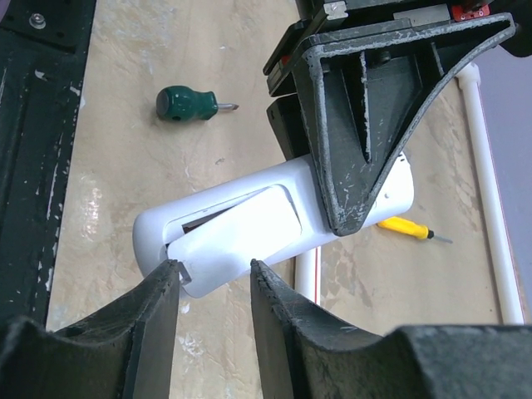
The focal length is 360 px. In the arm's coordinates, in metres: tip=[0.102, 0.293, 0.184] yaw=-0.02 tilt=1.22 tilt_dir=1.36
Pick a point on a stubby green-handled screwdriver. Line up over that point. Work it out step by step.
Stubby green-handled screwdriver: at (183, 104)
Where the gripper would land: (205, 271)
Gap right in the image ≈ 0.031 m (measured in the arm's xy plane; from this camera angle, the point appears left of the landing spot)
Gap up in the image ≈ 0.177 m
Image right, in the arm's axes = (cos(yaw), sin(yaw)) = (cos(-0.02), sin(-0.02)) = (1.000, -0.020)
Image up, in the arm's axes = (-sin(yaw), cos(yaw)) = (0.020, 1.000)
Move = gap right × image right + gap up × image up = 0.031 × (1.000, -0.020) + 0.177 × (0.020, 1.000) = (0.035, 0.176) m
New position = tip + move = (0.102, 0.293) + (0.035, 0.176) = (0.137, 0.469) m
Length of the move = √(0.035² + 0.176²) = 0.179 m
Lined up before the move (within 0.02 m)? 0.179 ≥ 0.02, so no
